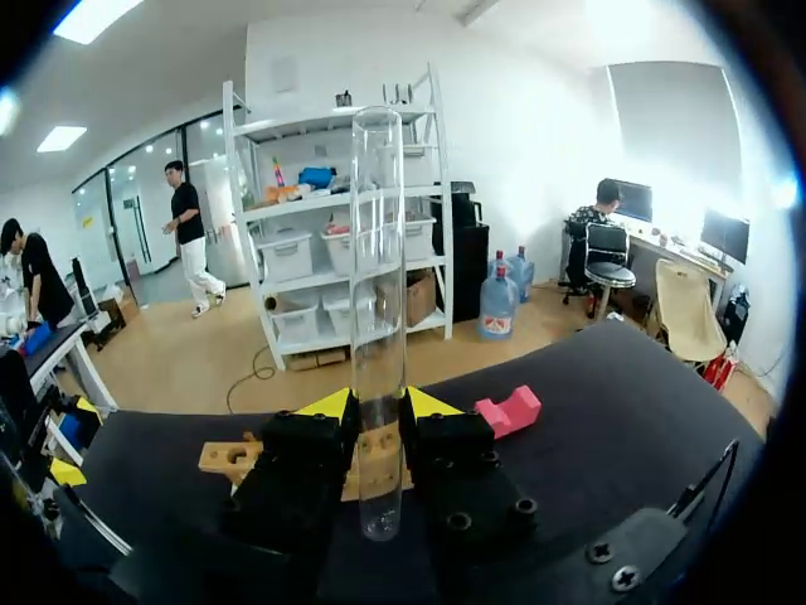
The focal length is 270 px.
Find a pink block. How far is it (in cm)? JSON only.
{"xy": [516, 412], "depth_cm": 28.6}
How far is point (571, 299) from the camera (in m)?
2.060
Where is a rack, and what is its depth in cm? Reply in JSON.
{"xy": [244, 163], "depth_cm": 148.8}
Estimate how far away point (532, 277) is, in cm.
202.7
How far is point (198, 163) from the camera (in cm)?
243.3
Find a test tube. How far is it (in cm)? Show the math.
Location: (375, 185)
Endpoints: (351, 323), (404, 323)
Size in the image = 404 - 351 = 53 px
Real size ≈ 2.0 cm
Depth = focal length × real size / size in the image = 270 × 2.0 / 53 = 10.2 cm
